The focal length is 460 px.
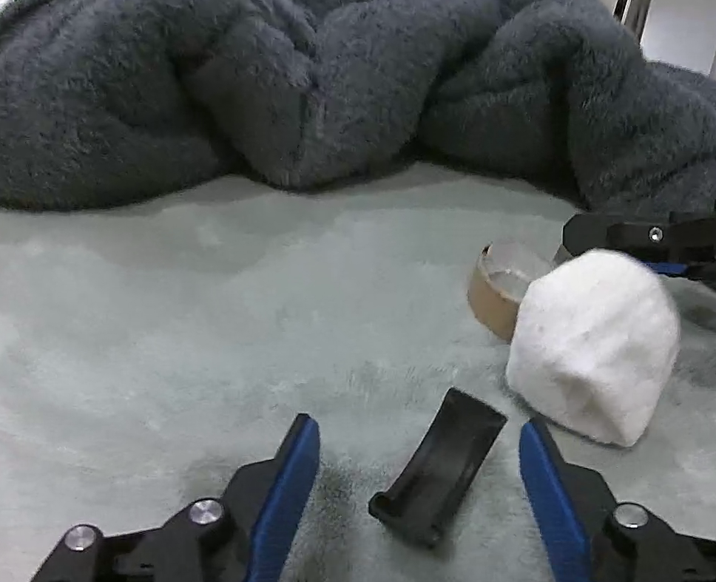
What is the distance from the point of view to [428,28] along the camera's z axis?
0.828 ft

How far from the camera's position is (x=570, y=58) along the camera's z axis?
24.3 cm

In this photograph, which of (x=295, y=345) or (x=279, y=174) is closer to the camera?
(x=295, y=345)

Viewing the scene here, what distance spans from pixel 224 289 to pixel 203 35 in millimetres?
137

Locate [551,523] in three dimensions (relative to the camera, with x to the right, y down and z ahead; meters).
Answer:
(0.040, 0.050, 0.081)

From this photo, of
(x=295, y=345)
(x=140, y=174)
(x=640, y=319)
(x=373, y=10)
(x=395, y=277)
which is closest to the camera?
(x=640, y=319)

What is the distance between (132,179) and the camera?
0.24 meters

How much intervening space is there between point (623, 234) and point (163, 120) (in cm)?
23.9

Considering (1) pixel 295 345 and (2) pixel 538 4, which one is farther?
(2) pixel 538 4

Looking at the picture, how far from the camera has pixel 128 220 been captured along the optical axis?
23.4 centimetres

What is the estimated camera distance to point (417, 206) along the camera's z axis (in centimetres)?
27.9

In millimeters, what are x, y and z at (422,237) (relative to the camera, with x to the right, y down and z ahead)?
(35, -30, 249)

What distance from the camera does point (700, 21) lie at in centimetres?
148.6

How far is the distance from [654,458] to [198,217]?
25.3 cm

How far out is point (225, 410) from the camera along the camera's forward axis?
0.15 metres

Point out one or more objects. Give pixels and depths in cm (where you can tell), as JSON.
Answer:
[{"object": "torn brown tape roll", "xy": [499, 289]}, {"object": "pale green bed cover", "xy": [125, 337], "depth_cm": 16.7}, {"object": "heaped dark grey fleece blanket", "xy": [273, 70], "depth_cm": 23.9}]

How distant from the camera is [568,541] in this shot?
70mm

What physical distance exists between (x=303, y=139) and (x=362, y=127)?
37mm
